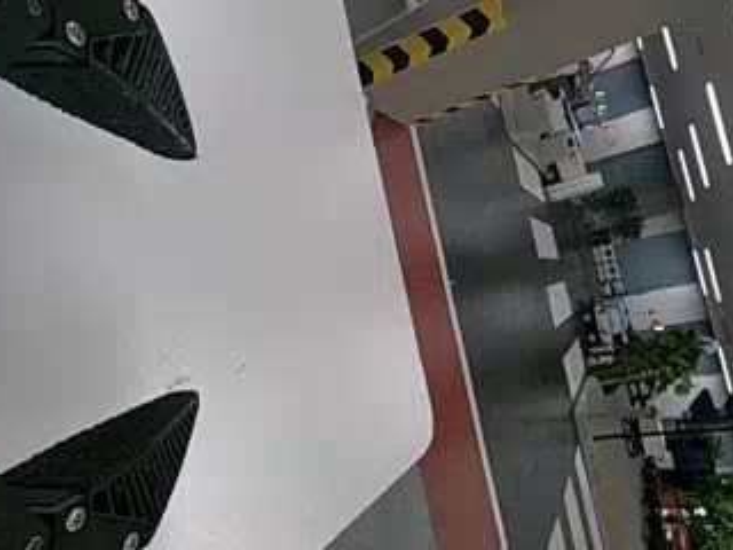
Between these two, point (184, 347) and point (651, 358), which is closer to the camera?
point (184, 347)

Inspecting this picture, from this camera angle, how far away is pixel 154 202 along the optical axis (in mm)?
300

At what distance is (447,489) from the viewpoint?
2.507 meters

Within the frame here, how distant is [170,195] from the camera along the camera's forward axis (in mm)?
311

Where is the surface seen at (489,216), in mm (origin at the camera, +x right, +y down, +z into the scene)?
(1113, -529, 4454)

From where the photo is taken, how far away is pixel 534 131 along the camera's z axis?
658.2 centimetres

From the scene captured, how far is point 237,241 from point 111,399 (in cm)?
13.6

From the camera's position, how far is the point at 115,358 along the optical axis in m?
0.257

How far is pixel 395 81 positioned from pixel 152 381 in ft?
7.692

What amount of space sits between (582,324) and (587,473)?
3383 millimetres

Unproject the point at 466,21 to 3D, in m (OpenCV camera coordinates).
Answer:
(0.421, -1.066, 2.060)

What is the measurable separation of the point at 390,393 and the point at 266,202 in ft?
0.712

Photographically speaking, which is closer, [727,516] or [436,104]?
[436,104]

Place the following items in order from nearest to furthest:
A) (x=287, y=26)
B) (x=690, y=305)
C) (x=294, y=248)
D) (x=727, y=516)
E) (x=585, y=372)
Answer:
(x=294, y=248), (x=287, y=26), (x=585, y=372), (x=727, y=516), (x=690, y=305)

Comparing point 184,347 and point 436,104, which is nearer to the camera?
point 184,347

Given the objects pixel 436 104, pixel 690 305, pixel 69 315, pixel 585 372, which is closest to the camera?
pixel 69 315

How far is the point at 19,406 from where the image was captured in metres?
0.217

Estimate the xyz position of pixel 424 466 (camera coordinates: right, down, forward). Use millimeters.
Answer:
(279, 906, 2345)

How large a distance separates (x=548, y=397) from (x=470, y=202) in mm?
2243

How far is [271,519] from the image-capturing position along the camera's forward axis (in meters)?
0.318

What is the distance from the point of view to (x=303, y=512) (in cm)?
34.3

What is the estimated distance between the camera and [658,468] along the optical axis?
11.023 m

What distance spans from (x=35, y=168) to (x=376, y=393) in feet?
1.033
